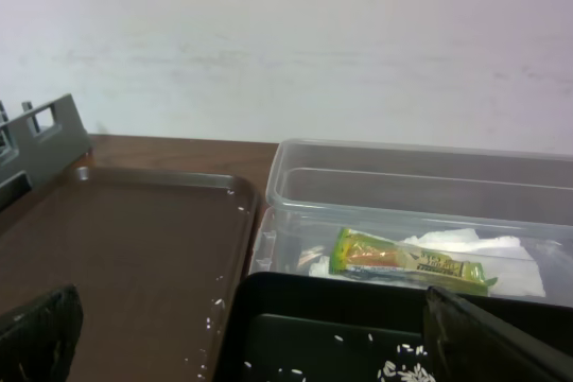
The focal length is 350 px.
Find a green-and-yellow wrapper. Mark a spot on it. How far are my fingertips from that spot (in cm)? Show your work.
Where the fingertips would meet: at (245, 316), depth ≈ 9.5 cm
Green-and-yellow wrapper: at (368, 258), depth ≈ 30.4 cm
Ahead = object depth - fingertip depth = 30.4 - 9.5 = 20.9 cm
Right of the fingertips ≈ 10.8 cm
Down from the fingertips ≈ 2.6 cm
Straight-line distance = √(ahead² + right² + down²) = √(20.9² + 10.8² + 2.6²) = 23.7 cm
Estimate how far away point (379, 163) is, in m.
0.363
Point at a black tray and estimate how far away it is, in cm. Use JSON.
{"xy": [293, 311], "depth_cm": 29.0}
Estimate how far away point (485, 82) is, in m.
0.514
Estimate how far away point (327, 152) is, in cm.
36.9
